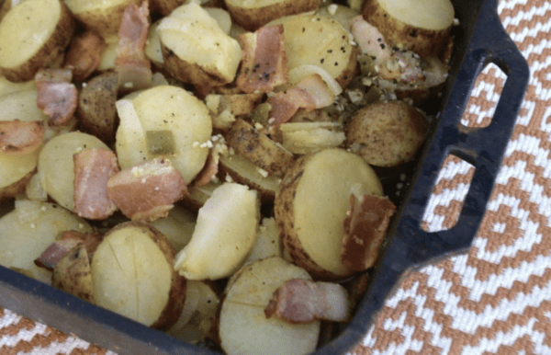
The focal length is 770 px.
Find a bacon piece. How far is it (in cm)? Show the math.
Pixel: (309, 302)
Edges: (269, 302), (349, 303)
Apparent size = sqrt((349 - 269)^2 + (303 - 302)^2) = 80 px
Physical size: about 3.2 cm
Distance from the camera = focal length * physical size / apparent size = 770 * 3.2 / 80 = 30.8 cm
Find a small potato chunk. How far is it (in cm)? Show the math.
Pixel: (320, 208)
Edges: (305, 268), (337, 148)
Apparent size = sqrt((337 - 305)^2 + (268 - 148)^2) = 124 px
Physical size: about 5.1 cm
Distance from the camera = focal length * physical size / apparent size = 770 * 5.1 / 124 = 31.7 cm
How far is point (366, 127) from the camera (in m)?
0.335
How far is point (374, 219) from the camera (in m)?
0.305
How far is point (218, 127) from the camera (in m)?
0.347
